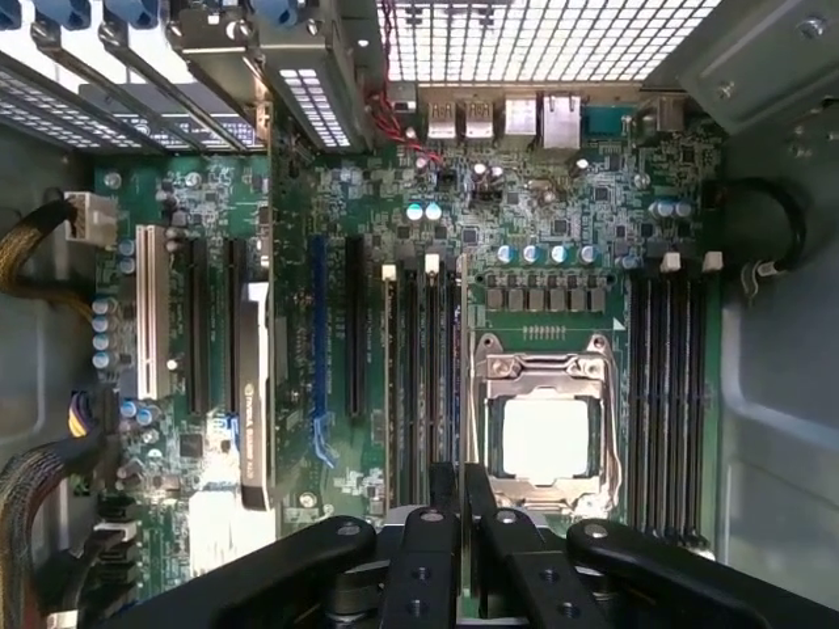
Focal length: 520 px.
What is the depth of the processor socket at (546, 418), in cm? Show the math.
Physical size ≈ 8.0 cm
Endpoints: (546, 353), (546, 510)
Apparent size = 510 - 353 = 157 px
Distance from the camera = focal length × physical size / apparent size = 520 × 8.0 / 157 = 26.5 cm
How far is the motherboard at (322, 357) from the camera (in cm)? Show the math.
Physical size ≈ 31.8 cm
Endpoints: (102, 379), (718, 319)
Apparent size = √((718 - 102)² + (379 - 319)²) = 619 px
Distance from the camera = focal length × physical size / apparent size = 520 × 31.8 / 619 = 26.7 cm
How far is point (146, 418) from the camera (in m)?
0.26
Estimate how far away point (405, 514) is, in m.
0.12
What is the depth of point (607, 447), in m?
0.26
